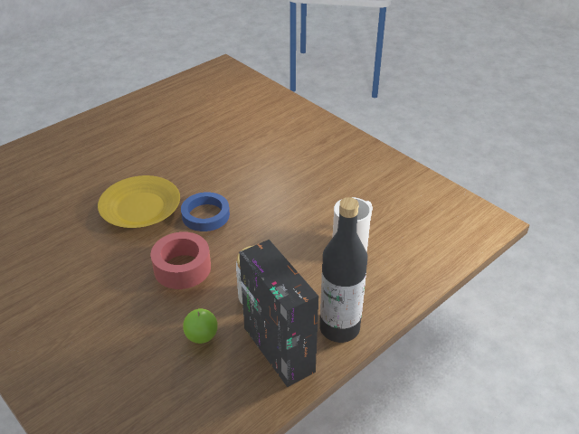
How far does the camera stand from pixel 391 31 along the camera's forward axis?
354.4 cm

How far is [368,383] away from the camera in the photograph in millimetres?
1874

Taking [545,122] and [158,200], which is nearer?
[158,200]

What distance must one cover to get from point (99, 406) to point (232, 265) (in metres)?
0.386

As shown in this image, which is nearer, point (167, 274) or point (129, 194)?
point (167, 274)

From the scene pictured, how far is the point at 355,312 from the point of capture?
116.4 cm

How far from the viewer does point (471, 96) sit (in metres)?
3.042

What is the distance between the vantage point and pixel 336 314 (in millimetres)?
1159

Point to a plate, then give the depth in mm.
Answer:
[138,202], 1503 mm

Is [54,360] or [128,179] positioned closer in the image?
[54,360]

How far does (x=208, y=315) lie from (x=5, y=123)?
6.869ft

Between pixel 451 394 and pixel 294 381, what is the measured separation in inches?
34.07

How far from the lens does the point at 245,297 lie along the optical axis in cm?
115.7

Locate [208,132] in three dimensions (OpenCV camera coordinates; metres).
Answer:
(-0.211, -0.220, 1.720)

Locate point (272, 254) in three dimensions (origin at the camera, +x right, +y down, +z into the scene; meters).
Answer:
(-0.028, 0.062, 1.095)

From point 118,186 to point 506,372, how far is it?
120.4 cm

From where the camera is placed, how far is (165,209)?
4.851 feet

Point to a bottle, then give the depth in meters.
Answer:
(343, 278), 1.096 meters

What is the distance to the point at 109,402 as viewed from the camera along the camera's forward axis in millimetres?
1114
